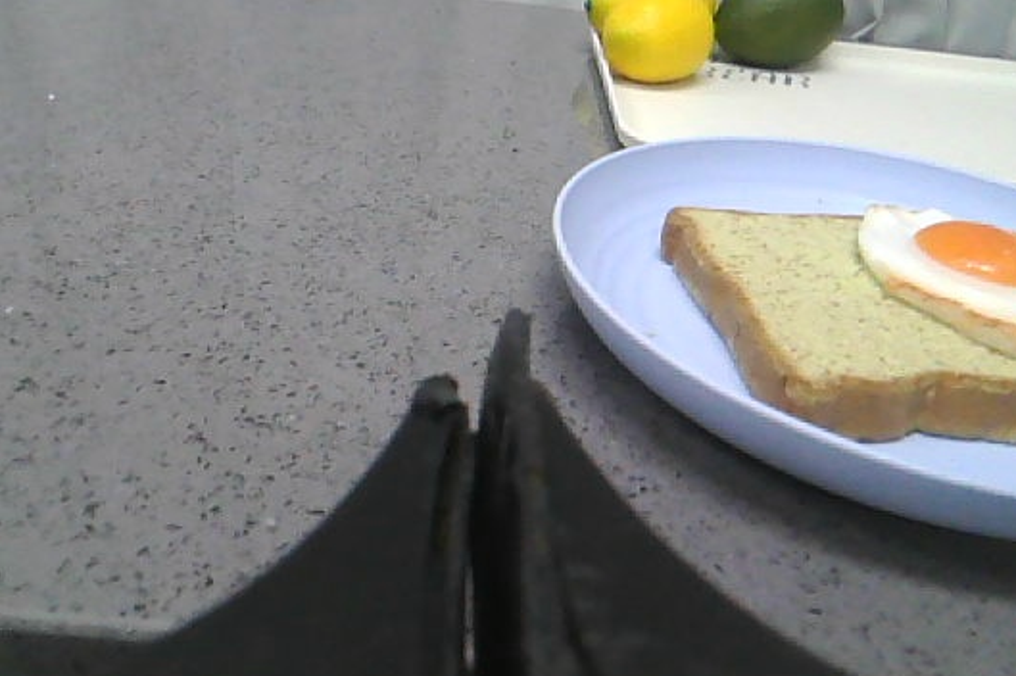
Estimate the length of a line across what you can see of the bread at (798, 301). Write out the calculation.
Actual size: about 12.7 cm
Edge pixels: (668, 214), (1009, 443)
Size in pixels = sqrt((1009 - 668)^2 + (443 - 214)^2) = 411 px
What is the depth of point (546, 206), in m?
0.39
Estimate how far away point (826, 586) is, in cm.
21.2
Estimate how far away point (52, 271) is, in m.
0.30
